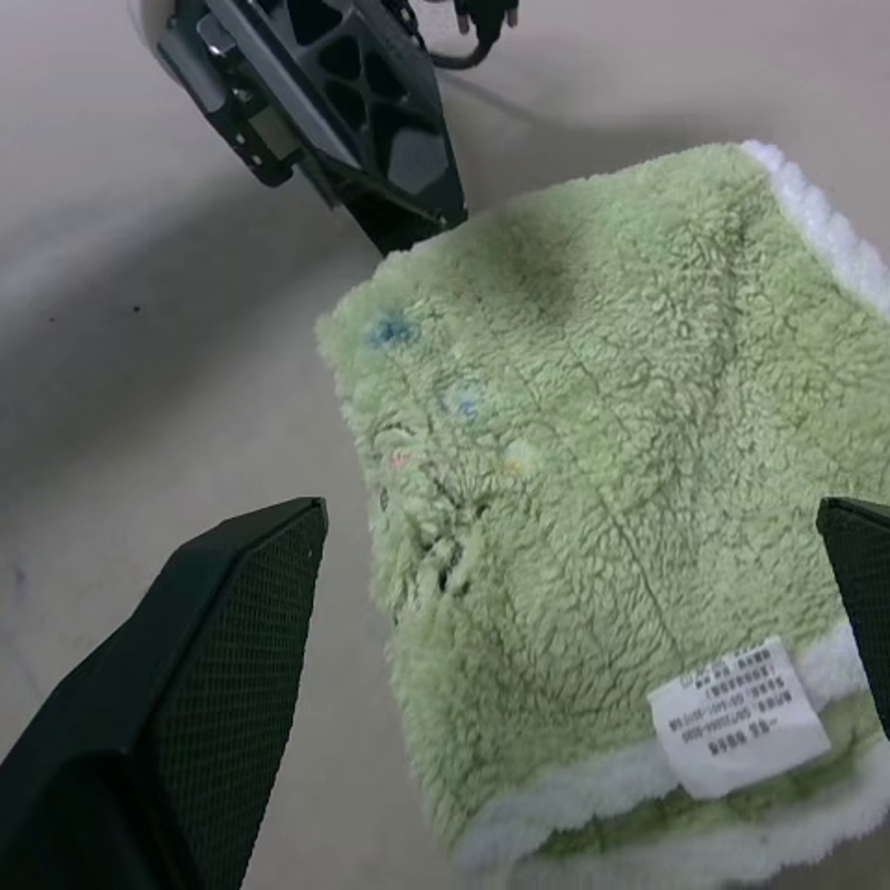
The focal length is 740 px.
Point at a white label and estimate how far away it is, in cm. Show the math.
Position in the image: (737, 712)
Opposite edges: (665, 754), (804, 692)
Span in the image = sqrt((804 - 665)^2 + (754 - 692)^2) = 152 px
Physical span ≈ 2.3 cm
Distance = focal length * physical span / span in the image = 740 * 2.3 / 152 = 11.2 cm
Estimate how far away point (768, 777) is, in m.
0.113
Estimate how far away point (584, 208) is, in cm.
17.6
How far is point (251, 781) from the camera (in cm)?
7.3
